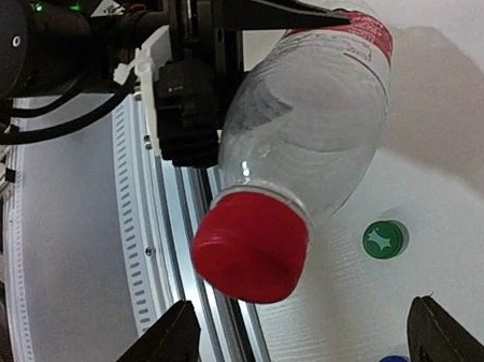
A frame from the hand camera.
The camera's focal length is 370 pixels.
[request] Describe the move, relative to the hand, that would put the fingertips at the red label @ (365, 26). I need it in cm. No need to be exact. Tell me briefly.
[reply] Approximately 4 centimetres right, 6 centimetres up and 14 centimetres forward.
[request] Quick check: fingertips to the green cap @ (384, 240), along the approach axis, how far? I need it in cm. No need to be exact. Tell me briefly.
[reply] About 14 centimetres along the axis.
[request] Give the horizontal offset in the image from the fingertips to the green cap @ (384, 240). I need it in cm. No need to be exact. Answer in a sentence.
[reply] My estimate is 6 centimetres right.
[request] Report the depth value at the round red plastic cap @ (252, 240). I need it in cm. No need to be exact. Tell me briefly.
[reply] Looks like 9 centimetres.
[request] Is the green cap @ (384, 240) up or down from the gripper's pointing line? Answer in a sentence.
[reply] To aim directly at the green cap @ (384, 240), the end effector must shift, in its own frame, down.
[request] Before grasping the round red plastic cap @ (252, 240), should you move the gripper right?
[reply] no
